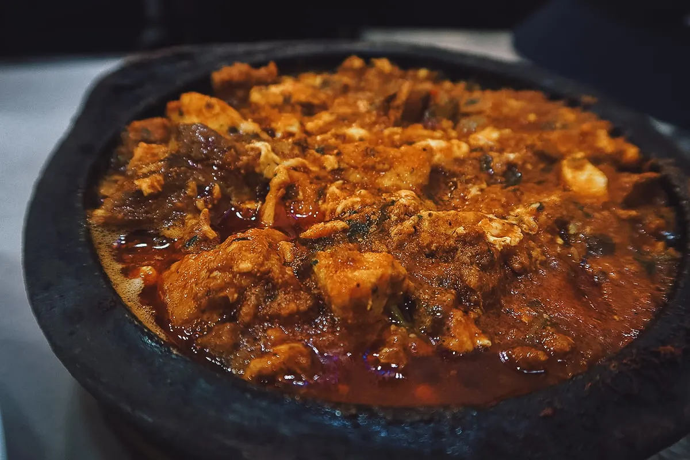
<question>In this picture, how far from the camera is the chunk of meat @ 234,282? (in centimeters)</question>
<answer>19.6 centimeters</answer>
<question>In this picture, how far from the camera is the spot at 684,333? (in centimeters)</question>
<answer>19.6 centimeters</answer>
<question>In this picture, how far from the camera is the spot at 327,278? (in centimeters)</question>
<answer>19.3 centimeters</answer>
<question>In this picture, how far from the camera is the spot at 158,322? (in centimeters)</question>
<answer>19.9 centimeters</answer>
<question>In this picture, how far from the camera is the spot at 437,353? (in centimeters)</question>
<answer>19.4 centimeters</answer>
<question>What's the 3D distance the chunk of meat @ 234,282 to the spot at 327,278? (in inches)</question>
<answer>1.0 inches</answer>
